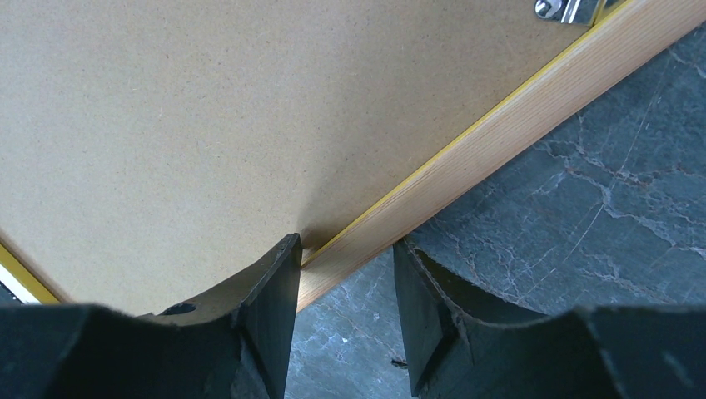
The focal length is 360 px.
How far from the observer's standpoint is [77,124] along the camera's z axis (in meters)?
0.17

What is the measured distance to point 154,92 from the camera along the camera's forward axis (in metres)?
0.15

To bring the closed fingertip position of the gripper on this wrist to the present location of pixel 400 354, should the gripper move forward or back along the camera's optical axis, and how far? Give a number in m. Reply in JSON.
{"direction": "forward", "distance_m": 0.025}

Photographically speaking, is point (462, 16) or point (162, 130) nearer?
point (462, 16)

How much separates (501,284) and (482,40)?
93 millimetres

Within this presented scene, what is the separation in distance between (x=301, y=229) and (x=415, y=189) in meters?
0.05

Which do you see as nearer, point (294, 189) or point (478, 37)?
point (478, 37)

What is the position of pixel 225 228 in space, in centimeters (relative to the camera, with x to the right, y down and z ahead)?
(-5.8, 1.3, 16.6)

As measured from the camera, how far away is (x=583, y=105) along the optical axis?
4.13 inches

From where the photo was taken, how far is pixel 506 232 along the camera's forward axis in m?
0.14

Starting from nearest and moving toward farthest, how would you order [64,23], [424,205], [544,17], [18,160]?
[544,17] < [424,205] < [64,23] < [18,160]

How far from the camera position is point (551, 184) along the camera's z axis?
0.13 m

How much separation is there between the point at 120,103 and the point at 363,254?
0.410ft

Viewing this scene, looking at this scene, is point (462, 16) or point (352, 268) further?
point (352, 268)

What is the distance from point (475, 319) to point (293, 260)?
0.07 meters

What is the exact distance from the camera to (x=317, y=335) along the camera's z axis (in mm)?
186

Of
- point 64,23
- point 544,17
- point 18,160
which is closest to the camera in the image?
point 544,17

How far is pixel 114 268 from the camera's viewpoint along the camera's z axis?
20.2 cm

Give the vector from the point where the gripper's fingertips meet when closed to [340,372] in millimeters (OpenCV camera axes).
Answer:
(-4, 75, 42)

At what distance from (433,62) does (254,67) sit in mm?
65

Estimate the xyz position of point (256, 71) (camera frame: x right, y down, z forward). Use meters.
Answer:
(-0.035, -0.048, 0.133)

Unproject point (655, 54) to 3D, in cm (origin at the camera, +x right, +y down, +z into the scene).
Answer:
(8.4, -4.0, 9.8)

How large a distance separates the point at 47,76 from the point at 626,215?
24.6cm

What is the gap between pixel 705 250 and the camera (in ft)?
0.39

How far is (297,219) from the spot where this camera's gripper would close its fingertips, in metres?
0.02

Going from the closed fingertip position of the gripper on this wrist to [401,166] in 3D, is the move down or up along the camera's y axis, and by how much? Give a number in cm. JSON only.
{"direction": "up", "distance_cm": 2.9}

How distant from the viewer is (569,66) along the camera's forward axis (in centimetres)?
10.2
